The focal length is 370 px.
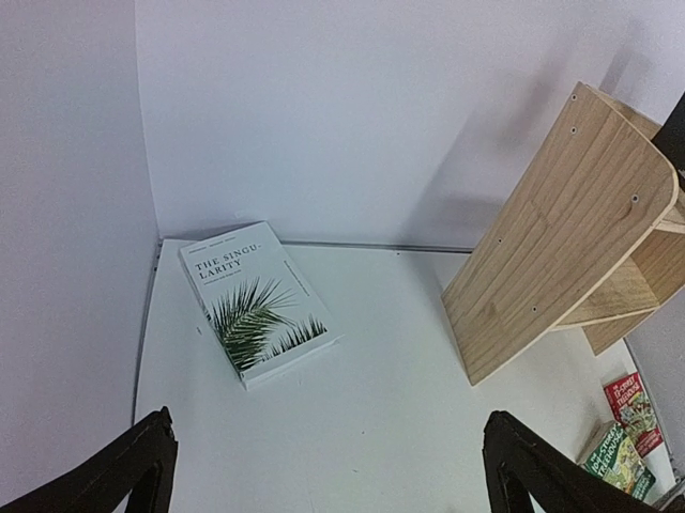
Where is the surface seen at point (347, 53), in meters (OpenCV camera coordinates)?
(0.021, -0.281, 0.468)

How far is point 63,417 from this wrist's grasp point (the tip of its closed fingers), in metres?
0.306

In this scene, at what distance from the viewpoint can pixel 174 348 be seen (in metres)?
0.526

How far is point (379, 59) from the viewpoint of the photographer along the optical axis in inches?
18.83

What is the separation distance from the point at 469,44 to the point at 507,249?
322 mm

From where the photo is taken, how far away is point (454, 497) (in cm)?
45.1

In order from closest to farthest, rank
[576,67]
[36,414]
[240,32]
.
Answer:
[36,414]
[240,32]
[576,67]

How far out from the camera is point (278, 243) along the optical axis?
65.9 centimetres

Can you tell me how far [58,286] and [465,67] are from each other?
605 mm

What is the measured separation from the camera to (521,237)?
0.488 meters

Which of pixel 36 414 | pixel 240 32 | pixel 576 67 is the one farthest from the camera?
pixel 576 67

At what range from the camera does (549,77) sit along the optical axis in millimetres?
515

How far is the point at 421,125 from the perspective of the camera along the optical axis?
0.576 metres

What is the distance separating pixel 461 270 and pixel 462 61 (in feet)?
1.202

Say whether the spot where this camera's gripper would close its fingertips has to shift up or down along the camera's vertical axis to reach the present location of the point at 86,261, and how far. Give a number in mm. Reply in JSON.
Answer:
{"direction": "up", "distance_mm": 42}

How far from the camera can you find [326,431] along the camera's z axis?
0.495m

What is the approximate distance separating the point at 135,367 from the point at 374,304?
0.430 metres

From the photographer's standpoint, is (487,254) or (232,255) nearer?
(487,254)

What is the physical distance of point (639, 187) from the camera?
291mm

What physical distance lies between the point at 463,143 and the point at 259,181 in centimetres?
37.2

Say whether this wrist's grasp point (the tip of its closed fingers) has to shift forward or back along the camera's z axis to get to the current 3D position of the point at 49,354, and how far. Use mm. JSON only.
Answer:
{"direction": "forward", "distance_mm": 146}

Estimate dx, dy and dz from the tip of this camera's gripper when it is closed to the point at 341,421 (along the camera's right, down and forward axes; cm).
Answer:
(1.4, 20.5, 41.6)

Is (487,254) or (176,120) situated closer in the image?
(176,120)

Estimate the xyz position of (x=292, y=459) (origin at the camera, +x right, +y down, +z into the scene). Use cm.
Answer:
(-5.7, 29.5, 45.7)

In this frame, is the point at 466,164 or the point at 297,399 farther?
the point at 466,164

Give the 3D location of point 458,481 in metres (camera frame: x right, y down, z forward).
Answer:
(0.196, 0.361, 0.468)

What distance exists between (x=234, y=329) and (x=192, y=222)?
0.250 metres
